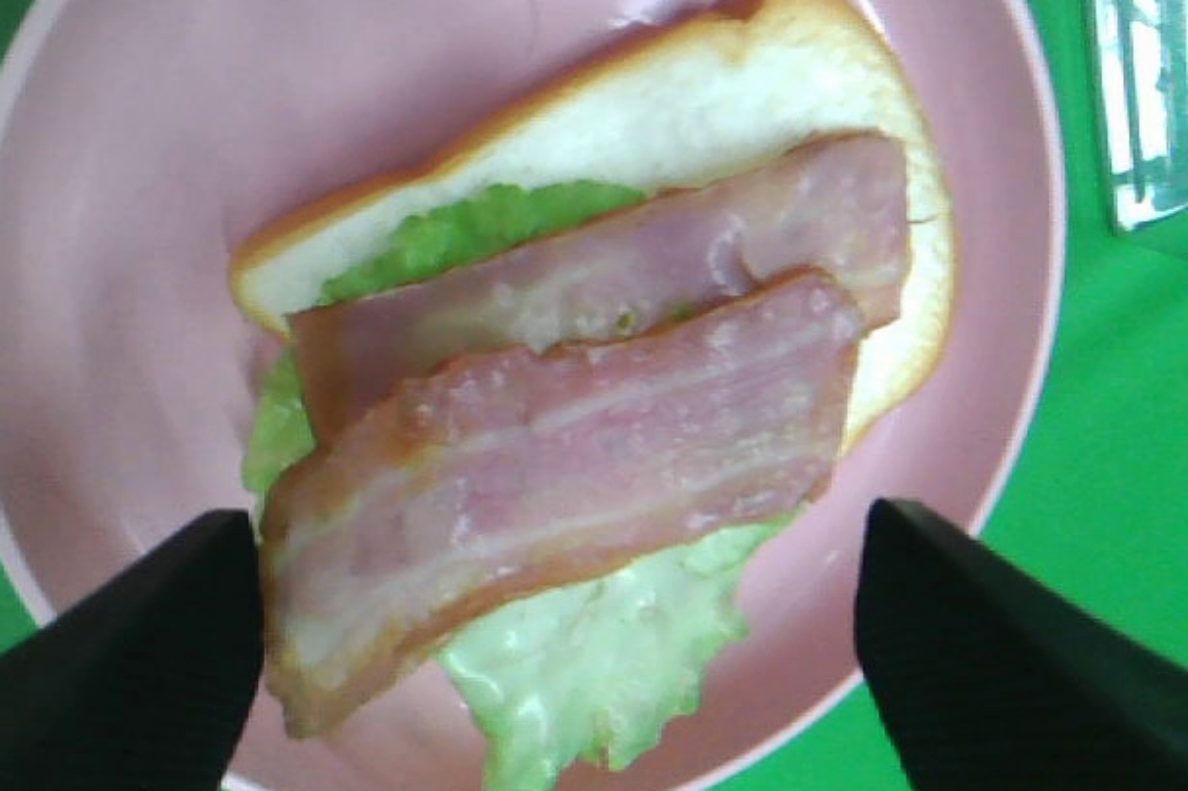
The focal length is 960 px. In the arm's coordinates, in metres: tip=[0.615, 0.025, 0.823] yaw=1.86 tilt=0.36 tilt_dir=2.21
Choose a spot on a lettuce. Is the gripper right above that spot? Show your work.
Lettuce: pixel (576, 670)
Spot straight below the gripper: (472, 460)
Error right in the image ~ 0.021 m
Error up in the image ~ -0.046 m
Image right, in the arm's axes = (cos(yaw), sin(yaw)) = (cos(1.86), sin(1.86)) = (-0.285, 0.958)
Image up, in the arm's axes = (-sin(yaw), cos(yaw)) = (-0.958, -0.285)
Move = error right * image right + error up * image up = 0.021 * (-0.285, 0.958) + (-0.046) * (-0.958, -0.285) = (0.038, 0.033) m
New position = tip + move = (0.615, 0.025) + (0.038, 0.033) = (0.653, 0.058) m
Distance to move = sqrt(0.038**2 + 0.033**2) = 0.050 m
Lined up (within 0.02 m)? 0.050 >= 0.02, so no
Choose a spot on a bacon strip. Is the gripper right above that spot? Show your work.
Bacon strip: pixel (511, 474)
Spot straight below the gripper: (472, 460)
Error right in the image ~ 0.007 m
Error up in the image ~ -0.004 m
Image right, in the arm's axes = (cos(yaw), sin(yaw)) = (cos(1.86), sin(1.86)) = (-0.285, 0.958)
Image up, in the arm's axes = (-sin(yaw), cos(yaw)) = (-0.958, -0.285)
Move = error right * image right + error up * image up = 0.007 * (-0.285, 0.958) + (-0.004) * (-0.958, -0.285) = (0.002, 0.008) m
New position = tip + move = (0.615, 0.025) + (0.002, 0.008) = (0.617, 0.033) m
Distance to move = sqrt(0.002**2 + 0.008**2) = 0.008 m
Lined up (within 0.02 m)? 0.008 < 0.02, so yes
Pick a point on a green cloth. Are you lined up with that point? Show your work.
Green cloth: pixel (1091, 517)
Spot straight below the gripper: (472, 460)
Error right in the image ~ 0.193 m
Error up in the image ~ -0.056 m
Image right, in the arm's axes = (cos(yaw), sin(yaw)) = (cos(1.86), sin(1.86)) = (-0.285, 0.958)
Image up, in the arm's axes = (-sin(yaw), cos(yaw)) = (-0.958, -0.285)
Move = error right * image right + error up * image up = 0.193 * (-0.285, 0.958) + (-0.056) * (-0.958, -0.285) = (-0.001, 0.201) m
New position = tip + move = (0.615, 0.025) + (-0.001, 0.201) = (0.614, 0.226) m
Distance to move = sqrt((-0.001)**2 + 0.201**2) = 0.201 m
Lined up (within 0.02 m)? 0.201 >= 0.02, so no
